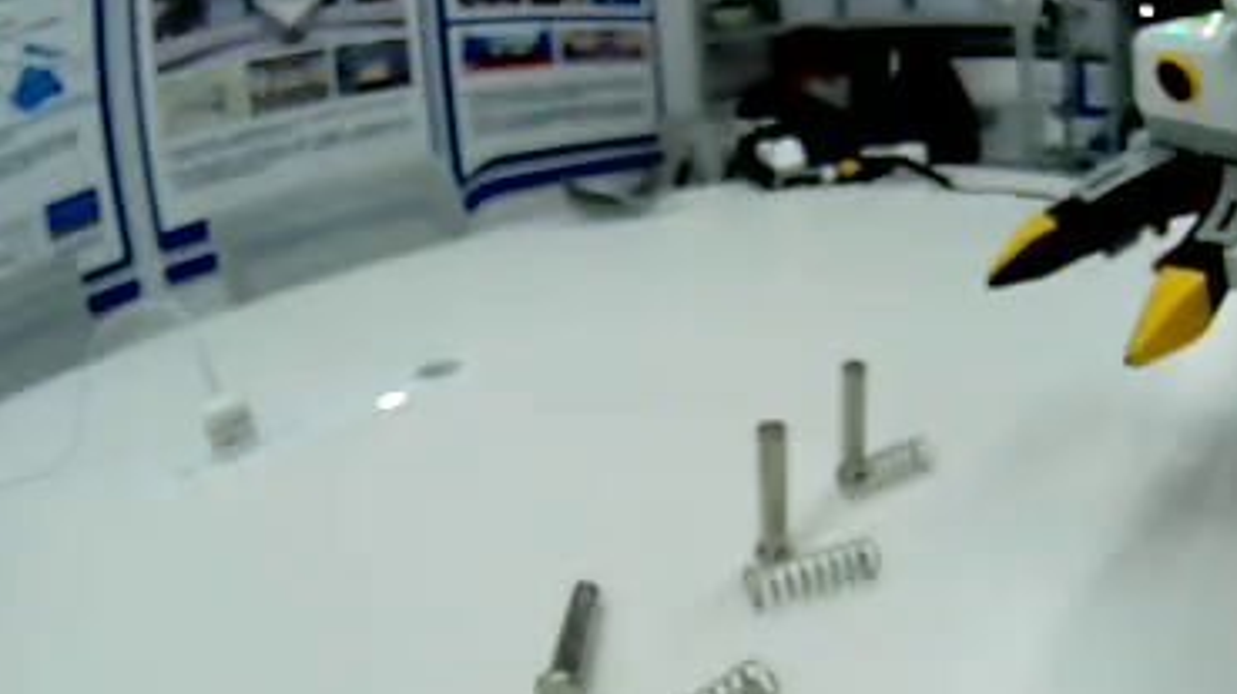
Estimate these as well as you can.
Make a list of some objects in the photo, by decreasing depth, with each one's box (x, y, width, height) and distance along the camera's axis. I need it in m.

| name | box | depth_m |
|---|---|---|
| metal storage shelf | [704, 17, 355, 40] | 2.344 |
| white mesh chair | [211, 158, 255, 144] | 0.939 |
| metal spring | [838, 436, 97, 64] | 0.333 |
| metal spring | [744, 536, 138, 74] | 0.264 |
| metal pin | [754, 419, 37, 144] | 0.261 |

